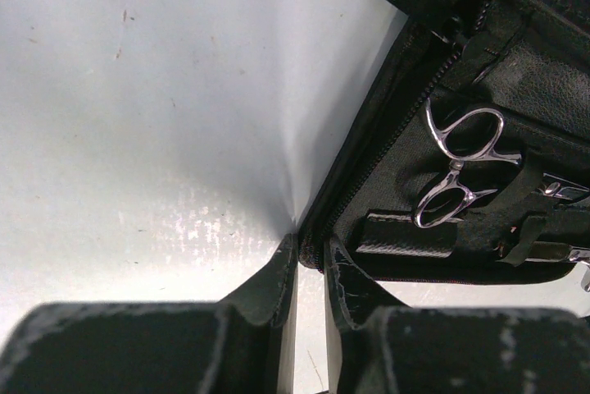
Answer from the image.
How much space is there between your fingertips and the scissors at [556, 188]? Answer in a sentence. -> Distance is 116 millimetres.
